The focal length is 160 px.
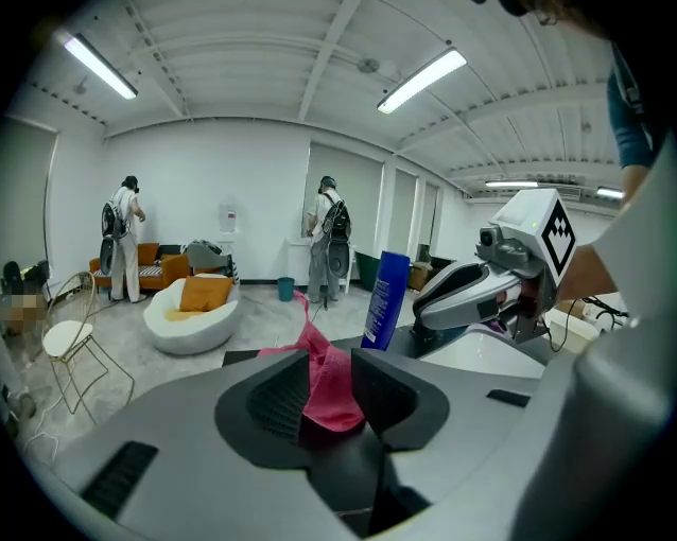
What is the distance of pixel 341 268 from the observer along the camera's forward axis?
1.97 m

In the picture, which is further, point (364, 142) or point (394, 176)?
point (394, 176)

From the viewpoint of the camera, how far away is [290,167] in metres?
2.12

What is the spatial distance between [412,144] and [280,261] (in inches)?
115.55

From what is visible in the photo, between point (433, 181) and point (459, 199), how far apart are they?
1.20 meters

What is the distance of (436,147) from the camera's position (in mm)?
2275

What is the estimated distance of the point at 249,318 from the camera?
4.874 feet

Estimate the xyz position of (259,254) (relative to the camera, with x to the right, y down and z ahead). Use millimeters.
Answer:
(-1201, -253, 2266)

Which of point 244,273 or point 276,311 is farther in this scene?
point 244,273

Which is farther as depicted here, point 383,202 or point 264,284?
point 383,202

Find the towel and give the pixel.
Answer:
(323,377)

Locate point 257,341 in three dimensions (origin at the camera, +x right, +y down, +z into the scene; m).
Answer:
(-0.690, 0.606, 1.205)

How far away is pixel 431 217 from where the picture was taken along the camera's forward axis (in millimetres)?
3613

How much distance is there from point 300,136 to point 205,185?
161.8 centimetres

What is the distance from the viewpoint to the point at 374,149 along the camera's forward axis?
2.53 meters

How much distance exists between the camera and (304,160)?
85.50 inches

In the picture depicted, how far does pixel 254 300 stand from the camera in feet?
6.11

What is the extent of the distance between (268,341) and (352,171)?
9.535 feet
